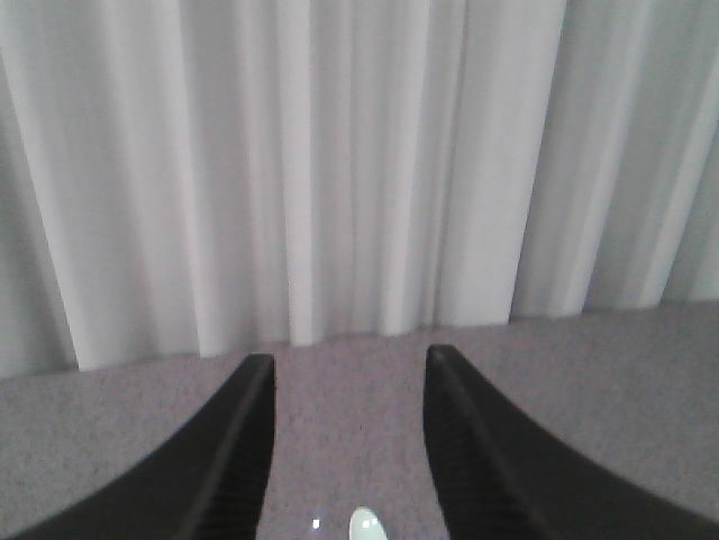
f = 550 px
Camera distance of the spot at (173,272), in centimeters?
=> 71.1
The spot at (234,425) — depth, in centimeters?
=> 8.6
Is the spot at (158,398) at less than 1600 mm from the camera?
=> Yes.
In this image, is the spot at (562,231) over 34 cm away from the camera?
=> Yes.
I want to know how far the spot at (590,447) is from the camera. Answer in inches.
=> 24.1
